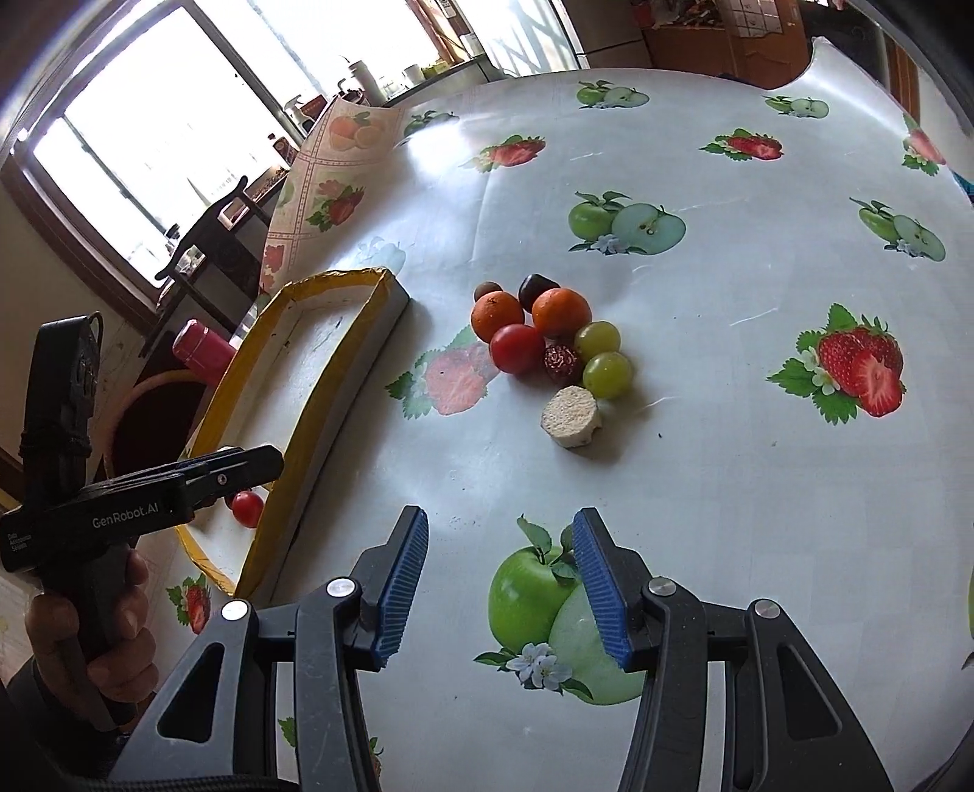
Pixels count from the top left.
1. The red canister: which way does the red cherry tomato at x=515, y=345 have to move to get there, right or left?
Left.
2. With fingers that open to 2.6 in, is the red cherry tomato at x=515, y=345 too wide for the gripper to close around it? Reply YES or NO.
NO.
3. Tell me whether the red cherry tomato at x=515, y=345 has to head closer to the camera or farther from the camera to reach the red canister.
Farther.
